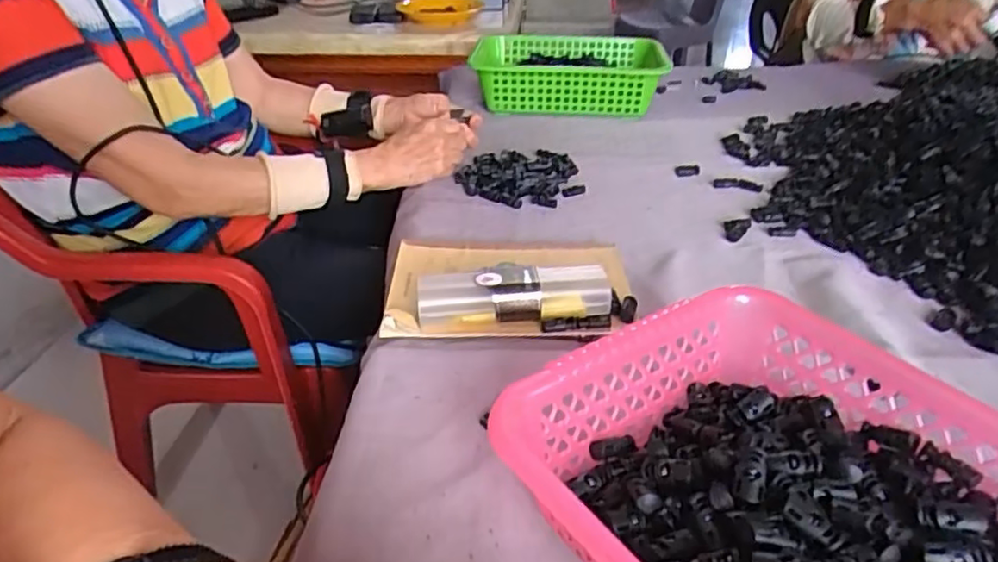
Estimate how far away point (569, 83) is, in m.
1.012
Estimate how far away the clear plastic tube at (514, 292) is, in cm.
52.9
